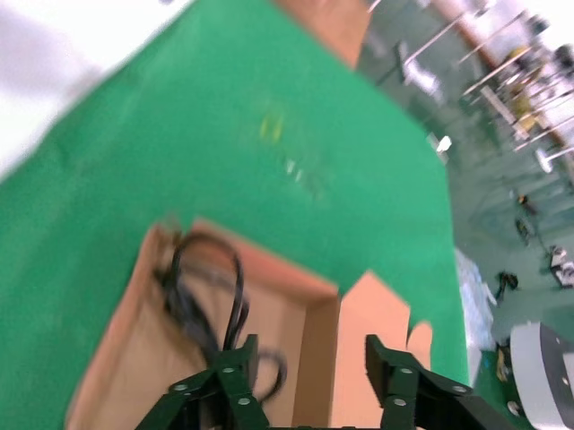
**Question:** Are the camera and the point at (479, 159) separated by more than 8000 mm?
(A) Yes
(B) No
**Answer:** (B) No

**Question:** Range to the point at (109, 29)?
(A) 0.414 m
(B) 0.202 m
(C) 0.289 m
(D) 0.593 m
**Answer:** (A) 0.414 m

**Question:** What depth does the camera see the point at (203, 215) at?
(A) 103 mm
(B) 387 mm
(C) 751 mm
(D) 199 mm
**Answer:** (B) 387 mm

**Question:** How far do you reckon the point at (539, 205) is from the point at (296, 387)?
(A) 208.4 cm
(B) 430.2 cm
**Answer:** (B) 430.2 cm

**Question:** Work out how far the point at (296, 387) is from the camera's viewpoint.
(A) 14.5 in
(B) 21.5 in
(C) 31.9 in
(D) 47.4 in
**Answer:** (A) 14.5 in

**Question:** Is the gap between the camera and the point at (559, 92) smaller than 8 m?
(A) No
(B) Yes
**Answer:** (B) Yes

